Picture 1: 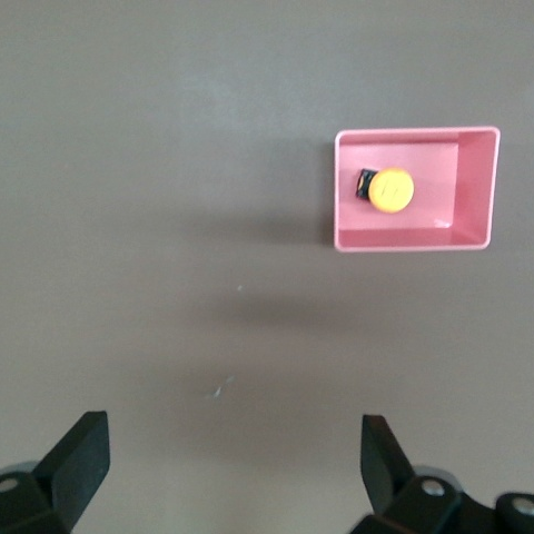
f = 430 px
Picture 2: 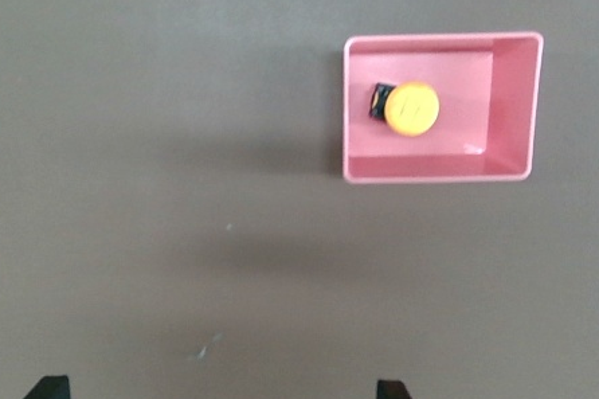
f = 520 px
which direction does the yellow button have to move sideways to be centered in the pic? left
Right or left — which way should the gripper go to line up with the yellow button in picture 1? right
